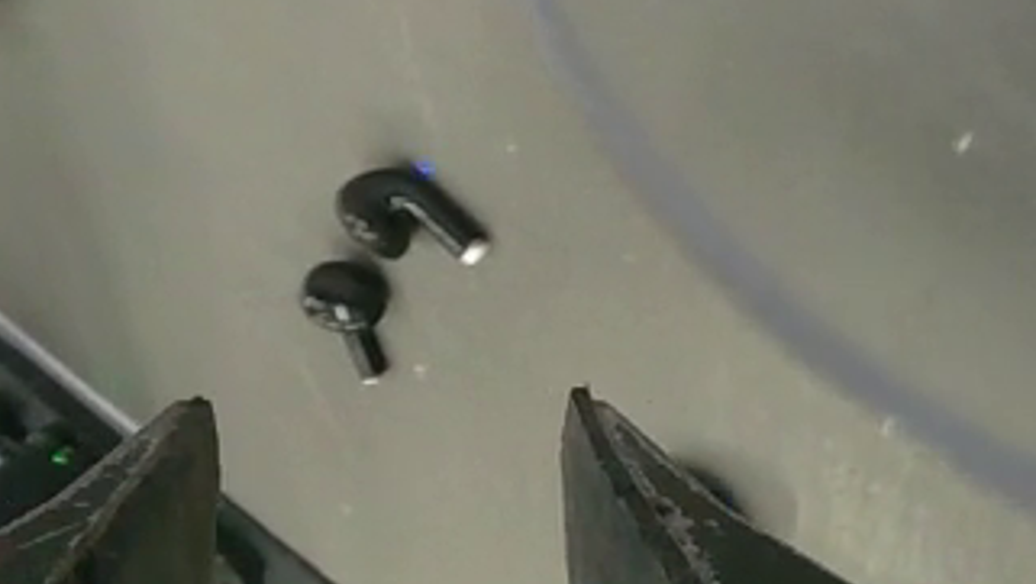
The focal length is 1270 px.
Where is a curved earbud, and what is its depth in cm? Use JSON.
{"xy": [382, 204], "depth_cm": 24.1}
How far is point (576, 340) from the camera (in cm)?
22.8
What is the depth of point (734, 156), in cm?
18.2
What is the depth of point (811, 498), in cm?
20.0
